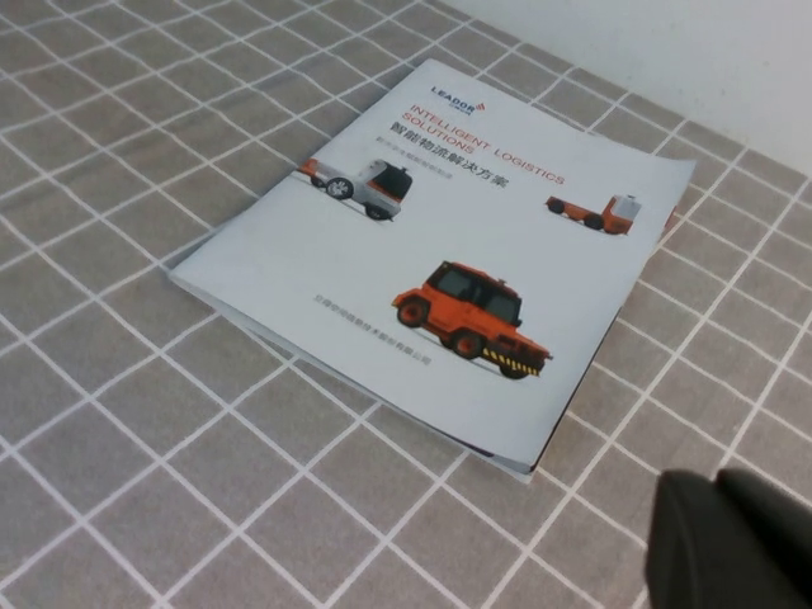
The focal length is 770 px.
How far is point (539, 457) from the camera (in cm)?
37.3
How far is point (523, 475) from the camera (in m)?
0.37
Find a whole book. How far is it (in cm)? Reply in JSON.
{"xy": [444, 254], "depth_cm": 45.4}
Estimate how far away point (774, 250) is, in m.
0.51
